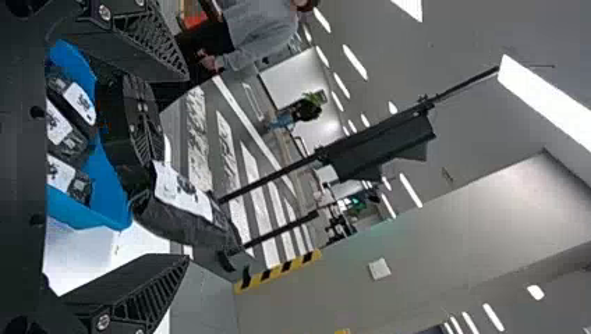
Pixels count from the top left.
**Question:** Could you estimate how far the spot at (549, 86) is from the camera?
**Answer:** 1.938 m

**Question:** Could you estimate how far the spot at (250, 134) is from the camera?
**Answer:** 6.009 m

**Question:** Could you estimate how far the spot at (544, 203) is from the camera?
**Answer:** 2.082 m

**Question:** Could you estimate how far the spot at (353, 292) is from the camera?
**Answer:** 2.183 m

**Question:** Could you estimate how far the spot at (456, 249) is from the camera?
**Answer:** 2.109 m

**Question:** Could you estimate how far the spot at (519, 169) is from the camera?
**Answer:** 2.286 m

